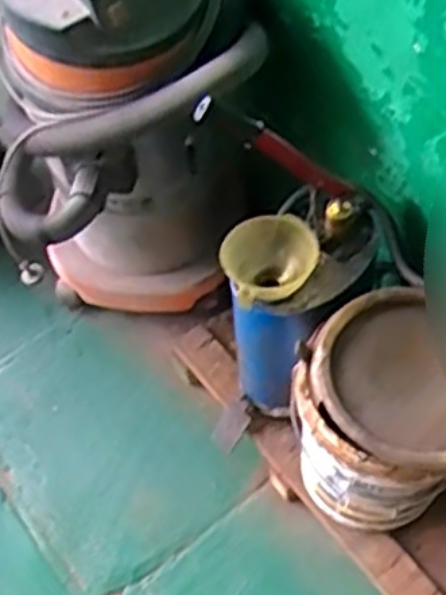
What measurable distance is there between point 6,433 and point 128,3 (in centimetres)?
77.9

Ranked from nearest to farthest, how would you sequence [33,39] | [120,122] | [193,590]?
[33,39], [120,122], [193,590]

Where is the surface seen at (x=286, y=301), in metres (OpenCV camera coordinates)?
(0.085, 0.006, 1.079)

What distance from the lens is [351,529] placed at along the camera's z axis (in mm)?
1207

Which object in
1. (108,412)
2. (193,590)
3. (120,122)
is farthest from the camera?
(108,412)

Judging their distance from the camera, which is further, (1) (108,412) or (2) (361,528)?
(1) (108,412)

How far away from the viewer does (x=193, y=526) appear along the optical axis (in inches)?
52.95

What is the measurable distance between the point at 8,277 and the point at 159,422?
383mm

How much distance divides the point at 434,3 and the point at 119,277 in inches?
29.10

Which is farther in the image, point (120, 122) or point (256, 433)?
point (256, 433)

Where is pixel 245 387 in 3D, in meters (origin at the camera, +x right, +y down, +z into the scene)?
(0.037, 0.147, 1.300)

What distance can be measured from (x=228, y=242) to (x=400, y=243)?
0.29 meters

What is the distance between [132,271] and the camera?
147.2cm

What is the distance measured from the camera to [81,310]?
152.4cm

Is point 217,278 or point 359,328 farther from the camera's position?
point 217,278

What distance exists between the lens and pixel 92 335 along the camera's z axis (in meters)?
1.51

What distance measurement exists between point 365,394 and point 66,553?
23.82 inches

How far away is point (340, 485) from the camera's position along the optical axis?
1.12 meters

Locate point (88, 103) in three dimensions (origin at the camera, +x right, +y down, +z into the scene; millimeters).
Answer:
(-179, -257, 1105)

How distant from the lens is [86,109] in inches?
43.49

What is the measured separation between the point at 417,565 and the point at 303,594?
0.20 metres

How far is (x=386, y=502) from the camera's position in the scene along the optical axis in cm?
109.6

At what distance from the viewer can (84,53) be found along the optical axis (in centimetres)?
106.1
